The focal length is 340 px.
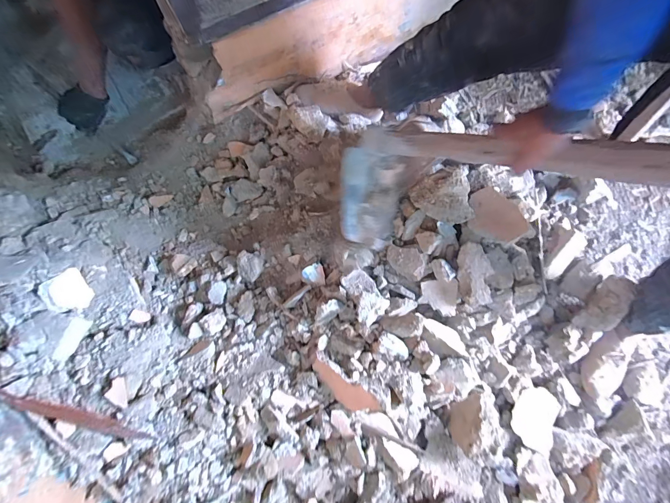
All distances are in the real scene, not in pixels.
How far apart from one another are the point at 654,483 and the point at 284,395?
104.3 centimetres

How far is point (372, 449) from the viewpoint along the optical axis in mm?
769

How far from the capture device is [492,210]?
753mm

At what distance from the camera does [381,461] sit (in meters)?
0.79

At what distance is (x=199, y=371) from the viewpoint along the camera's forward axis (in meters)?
0.79

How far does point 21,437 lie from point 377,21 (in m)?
1.22

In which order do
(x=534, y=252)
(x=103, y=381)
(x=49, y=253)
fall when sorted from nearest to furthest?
(x=103, y=381) → (x=49, y=253) → (x=534, y=252)

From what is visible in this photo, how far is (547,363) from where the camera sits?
0.93 m

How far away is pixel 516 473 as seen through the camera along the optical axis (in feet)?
2.80

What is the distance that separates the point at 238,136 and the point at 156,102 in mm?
343

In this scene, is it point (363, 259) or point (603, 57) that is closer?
point (603, 57)

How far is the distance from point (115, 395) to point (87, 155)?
2.524ft

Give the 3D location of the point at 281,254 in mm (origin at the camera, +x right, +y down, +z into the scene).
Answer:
(-135, 8, 873)

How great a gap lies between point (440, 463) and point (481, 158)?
0.73m

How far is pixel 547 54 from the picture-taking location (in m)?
0.59

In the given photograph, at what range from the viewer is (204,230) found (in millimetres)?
995

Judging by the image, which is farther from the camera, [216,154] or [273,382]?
[216,154]

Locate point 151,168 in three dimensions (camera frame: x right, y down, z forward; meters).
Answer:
(-0.546, -0.247, 1.022)

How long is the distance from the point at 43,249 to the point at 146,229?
227 millimetres

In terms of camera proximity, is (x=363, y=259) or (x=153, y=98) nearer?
(x=363, y=259)

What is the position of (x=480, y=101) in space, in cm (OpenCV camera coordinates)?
(48.5, -49.9, 114.2)

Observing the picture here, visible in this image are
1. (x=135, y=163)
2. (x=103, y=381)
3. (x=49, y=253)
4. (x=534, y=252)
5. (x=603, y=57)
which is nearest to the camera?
(x=603, y=57)

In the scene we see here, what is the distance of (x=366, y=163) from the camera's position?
735 mm
